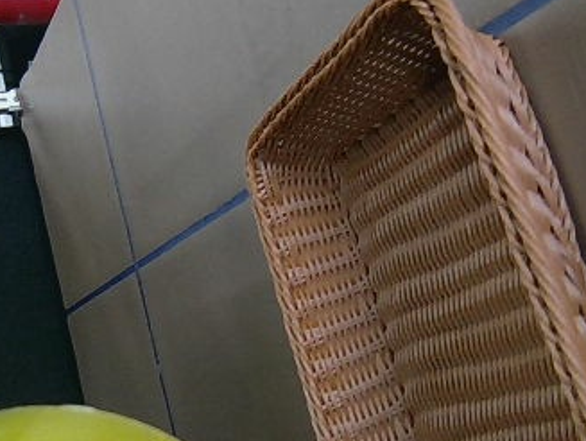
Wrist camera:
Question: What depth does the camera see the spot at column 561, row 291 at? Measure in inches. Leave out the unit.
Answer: 15.5

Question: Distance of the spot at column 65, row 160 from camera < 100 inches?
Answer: yes

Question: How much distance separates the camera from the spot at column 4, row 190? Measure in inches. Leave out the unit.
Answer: 55.6

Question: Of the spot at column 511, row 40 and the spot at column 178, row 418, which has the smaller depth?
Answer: spot at column 511, row 40

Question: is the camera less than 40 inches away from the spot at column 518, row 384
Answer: yes

